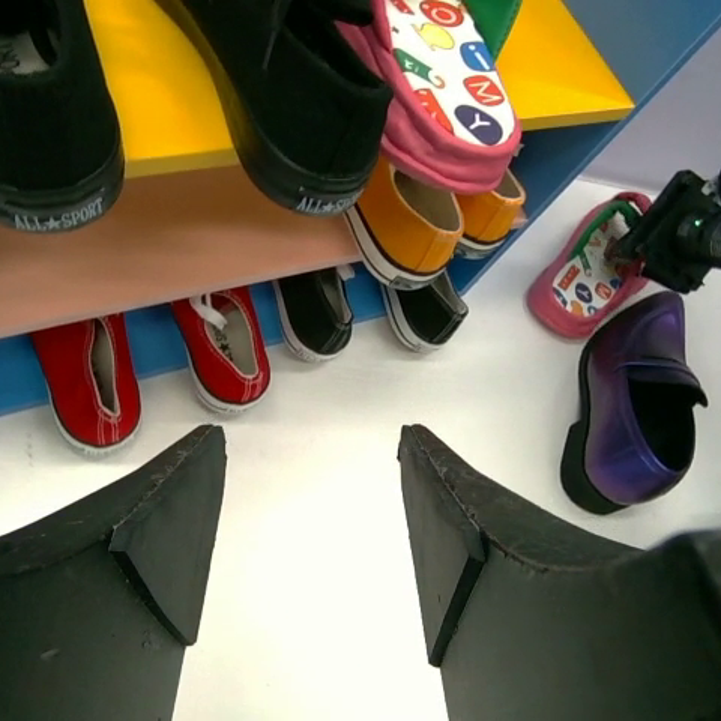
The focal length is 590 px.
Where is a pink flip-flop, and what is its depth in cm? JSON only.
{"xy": [579, 289], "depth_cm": 66.4}
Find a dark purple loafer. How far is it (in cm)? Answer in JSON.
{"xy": [628, 449], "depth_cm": 53.1}
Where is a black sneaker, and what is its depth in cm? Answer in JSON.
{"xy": [54, 143], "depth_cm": 20.4}
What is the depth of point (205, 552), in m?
0.126
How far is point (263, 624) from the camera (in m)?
0.460
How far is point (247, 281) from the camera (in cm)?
42.5
